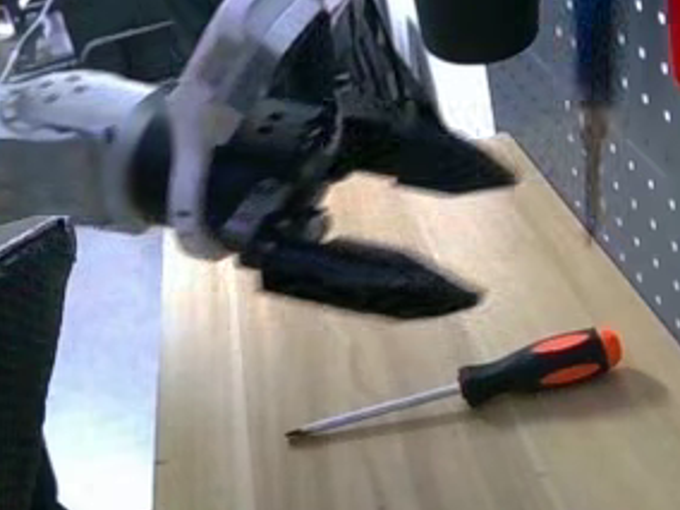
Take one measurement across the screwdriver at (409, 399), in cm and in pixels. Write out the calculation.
Physical size ≈ 17.8 cm
Endpoints: (293, 428), (620, 347)
Size in pixels = √((620 − 293)² + (428 − 347)²) = 337 px
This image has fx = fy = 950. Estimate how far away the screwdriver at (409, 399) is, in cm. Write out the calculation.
Depth = focal length × physical size ÷ size in pixels = 950 × 17.8 ÷ 337 = 50.2 cm
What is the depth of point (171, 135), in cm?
35.5
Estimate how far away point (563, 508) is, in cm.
42.0
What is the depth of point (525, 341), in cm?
52.6
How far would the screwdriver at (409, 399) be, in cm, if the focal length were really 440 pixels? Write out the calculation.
Depth = focal length × physical size ÷ size in pixels = 440 × 17.8 ÷ 337 = 23.2 cm
